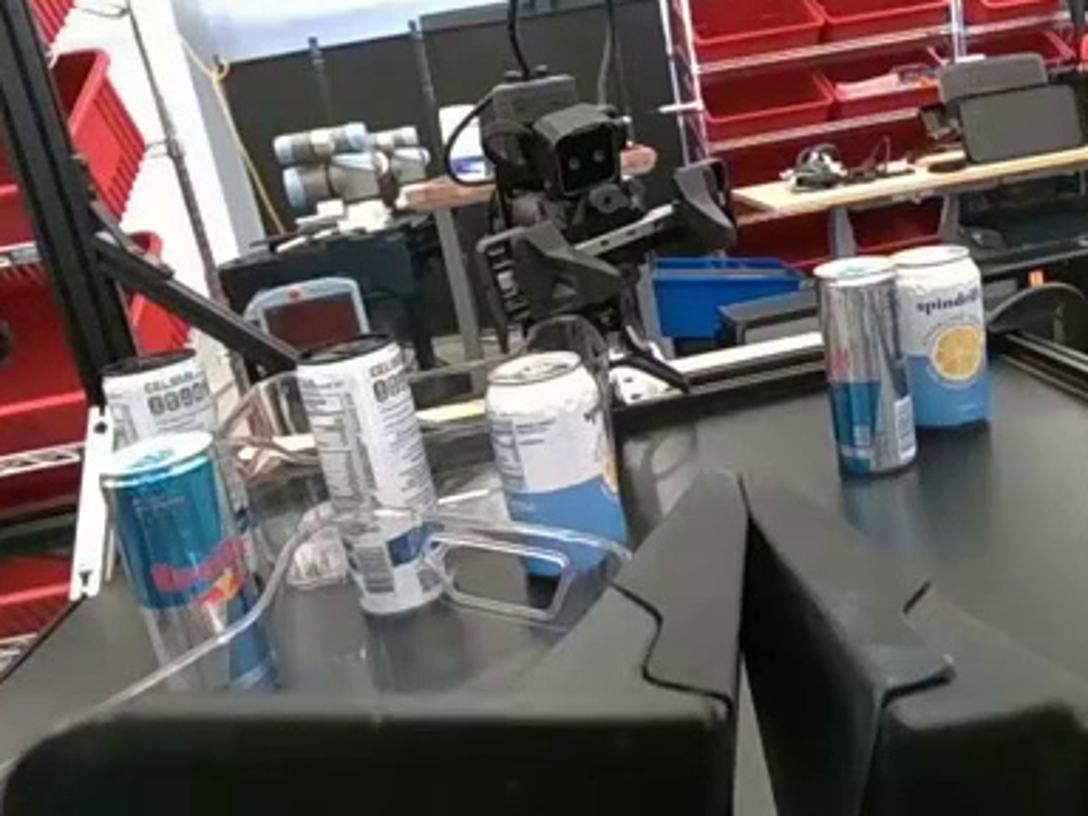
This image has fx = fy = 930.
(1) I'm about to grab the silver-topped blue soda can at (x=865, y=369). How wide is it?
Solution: 4.7 centimetres or so.
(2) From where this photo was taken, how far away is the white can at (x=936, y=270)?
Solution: It's 62.7 centimetres away.
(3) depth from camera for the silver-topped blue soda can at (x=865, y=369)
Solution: Maybe 58.9 centimetres.
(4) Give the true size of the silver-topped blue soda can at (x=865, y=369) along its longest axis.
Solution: About 14.0 centimetres, I think.
